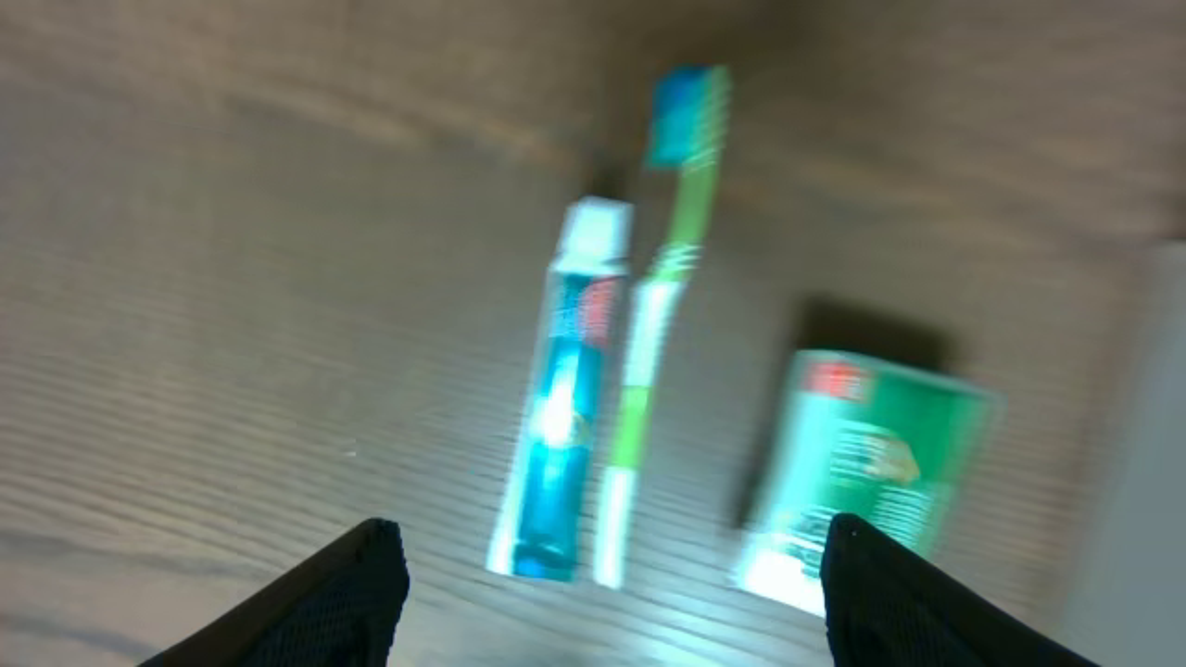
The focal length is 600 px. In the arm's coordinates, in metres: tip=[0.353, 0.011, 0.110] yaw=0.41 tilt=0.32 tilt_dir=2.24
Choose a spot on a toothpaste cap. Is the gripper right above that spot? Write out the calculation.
Toothpaste cap: at (595, 238)
Spot straight below the gripper: (622, 379)
Gap right in the image ≈ -0.009 m
Gap up in the image ≈ 0.049 m
Image right, in the arm's axes = (cos(yaw), sin(yaw)) = (cos(0.41), sin(0.41)) = (0.917, 0.399)
Image up, in the arm's axes = (-sin(yaw), cos(yaw)) = (-0.399, 0.917)
Move = gap right × image right + gap up × image up = -0.009 × (0.917, 0.399) + 0.049 × (-0.399, 0.917) = (-0.028, 0.041) m
Target = tip + move = (0.353, 0.011) + (-0.028, 0.041) = (0.325, 0.052) m
Length of the move = √((-0.028)² + 0.041²) = 0.050 m
Lined up (within 0.02 m)? 0.050 ≥ 0.02, so no
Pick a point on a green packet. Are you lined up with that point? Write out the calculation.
Green packet: at (883, 427)
Spot straight below the gripper: (622, 379)
Gap right in the image ≈ 0.080 m
Gap up in the image ≈ -0.006 m
Image right, in the arm's axes = (cos(yaw), sin(yaw)) = (cos(0.41), sin(0.41)) = (0.917, 0.399)
Image up, in the arm's axes = (-sin(yaw), cos(yaw)) = (-0.399, 0.917)
Move = gap right × image right + gap up × image up = 0.080 × (0.917, 0.399) + (-0.006) × (-0.399, 0.917) = (0.076, 0.026) m
Target = tip + move = (0.353, 0.011) + (0.076, 0.026) = (0.429, 0.037) m
Length of the move = √(0.076² + 0.026²) = 0.080 m
Lined up (within 0.02 m)? 0.080 ≥ 0.02, so no
